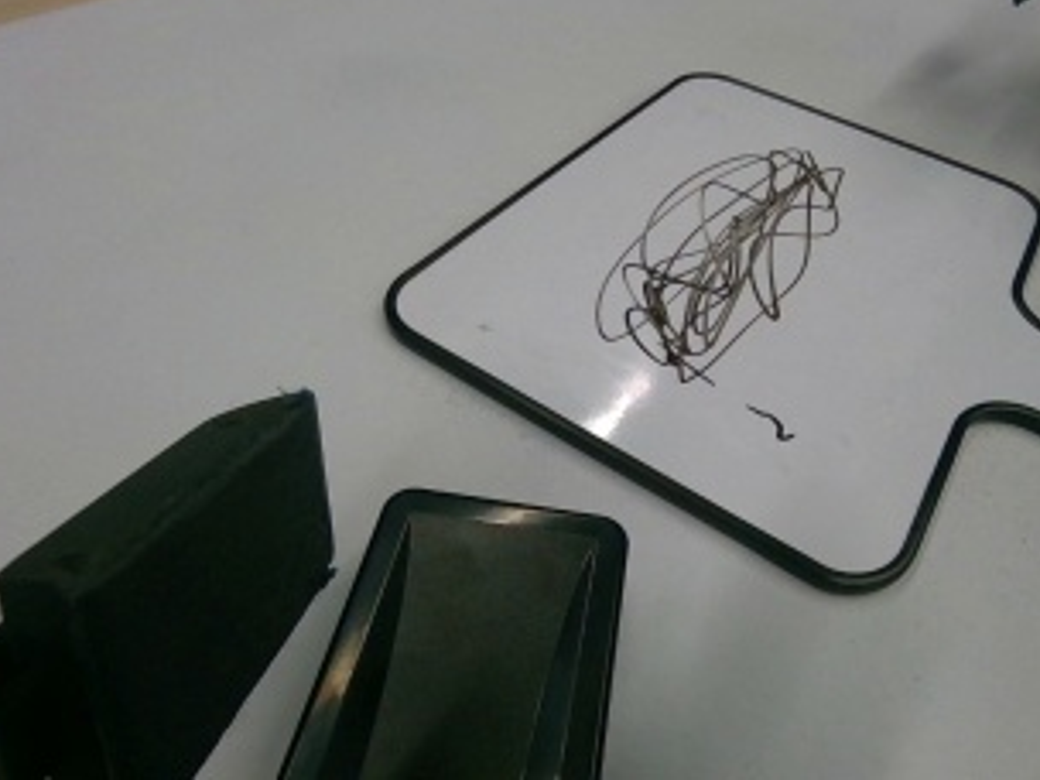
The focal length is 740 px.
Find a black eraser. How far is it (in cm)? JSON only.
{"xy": [463, 655], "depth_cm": 12.5}
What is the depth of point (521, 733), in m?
0.118
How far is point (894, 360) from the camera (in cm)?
21.9
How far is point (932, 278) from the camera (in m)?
0.249
